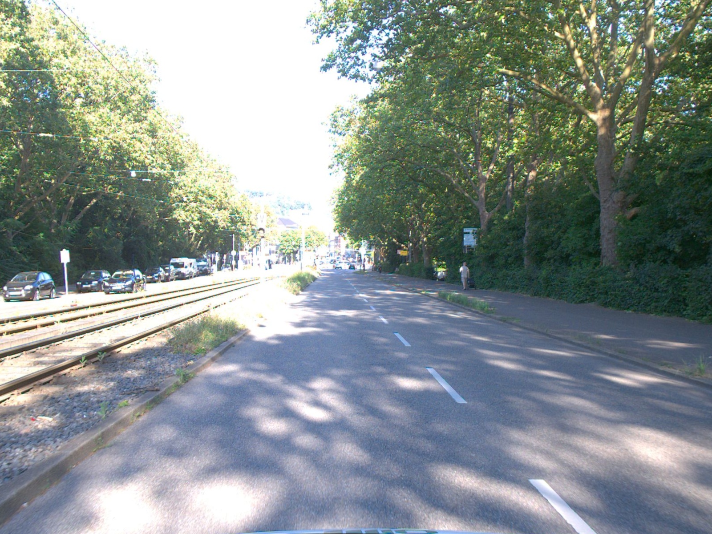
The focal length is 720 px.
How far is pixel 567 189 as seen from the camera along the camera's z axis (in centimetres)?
3486

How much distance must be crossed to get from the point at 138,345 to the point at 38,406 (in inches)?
227

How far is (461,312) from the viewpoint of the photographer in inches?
1059

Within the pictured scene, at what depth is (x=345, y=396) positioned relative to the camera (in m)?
8.71

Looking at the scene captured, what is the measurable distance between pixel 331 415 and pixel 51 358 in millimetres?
6559

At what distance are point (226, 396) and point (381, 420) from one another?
219 cm

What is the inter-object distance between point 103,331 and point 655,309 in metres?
15.4

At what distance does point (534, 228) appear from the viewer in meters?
32.3

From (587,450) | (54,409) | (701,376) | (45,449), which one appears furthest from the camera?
(701,376)

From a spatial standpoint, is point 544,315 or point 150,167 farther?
point 150,167

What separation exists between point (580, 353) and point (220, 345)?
22.6 feet

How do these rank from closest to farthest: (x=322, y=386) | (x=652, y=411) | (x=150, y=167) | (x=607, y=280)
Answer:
(x=652, y=411) < (x=322, y=386) < (x=607, y=280) < (x=150, y=167)

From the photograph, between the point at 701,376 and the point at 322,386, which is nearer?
the point at 322,386

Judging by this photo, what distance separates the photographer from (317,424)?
7.12 metres

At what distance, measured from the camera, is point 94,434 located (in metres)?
6.18

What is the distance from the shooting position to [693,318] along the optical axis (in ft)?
62.4

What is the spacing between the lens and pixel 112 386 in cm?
897

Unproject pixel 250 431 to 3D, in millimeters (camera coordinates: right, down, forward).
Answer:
(-980, 1463, 6687)

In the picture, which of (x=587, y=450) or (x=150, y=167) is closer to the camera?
(x=587, y=450)

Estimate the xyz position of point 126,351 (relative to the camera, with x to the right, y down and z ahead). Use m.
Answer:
(-4.11, 1.45, 12.81)

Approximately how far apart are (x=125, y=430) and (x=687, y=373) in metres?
8.13

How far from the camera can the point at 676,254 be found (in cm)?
2176

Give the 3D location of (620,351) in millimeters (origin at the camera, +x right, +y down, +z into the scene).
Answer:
(4889, 1494, 13359)
